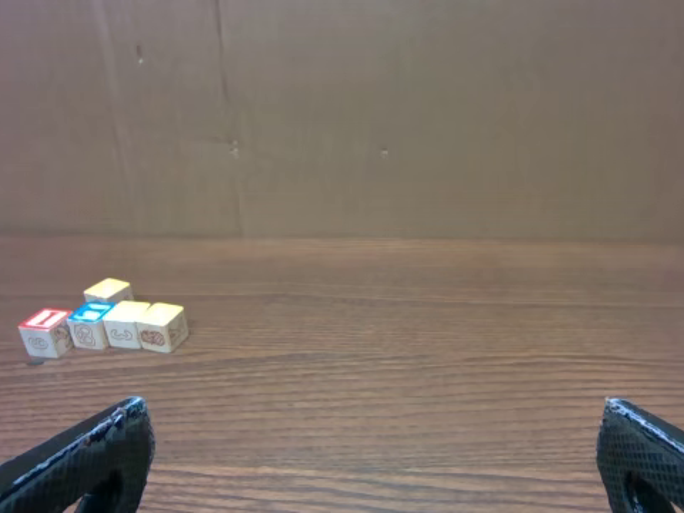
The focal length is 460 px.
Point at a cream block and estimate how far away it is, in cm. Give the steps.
Pixel: (163, 321)
Endpoints: (162, 304), (162, 351)
Size in pixels = 351 - 304 = 47 px
True size ≈ 4.1 cm
Depth = focal length × true size / size in pixels = 460 × 4.1 / 47 = 40.1 cm
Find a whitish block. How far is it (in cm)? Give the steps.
Pixel: (44, 329)
Endpoints: (45, 309), (45, 356)
Size in pixels = 356 - 309 = 47 px
True size ≈ 4.1 cm
Depth = focal length × true size / size in pixels = 460 × 4.1 / 47 = 40.1 cm
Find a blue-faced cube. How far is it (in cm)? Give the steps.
Pixel: (86, 319)
Endpoints: (90, 302), (90, 348)
Size in pixels = 348 - 302 = 46 px
True size ≈ 4.1 cm
Depth = focal length × true size / size in pixels = 460 × 4.1 / 46 = 41.0 cm
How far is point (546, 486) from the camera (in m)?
0.290
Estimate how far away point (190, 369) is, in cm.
38.8
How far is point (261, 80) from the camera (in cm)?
55.3
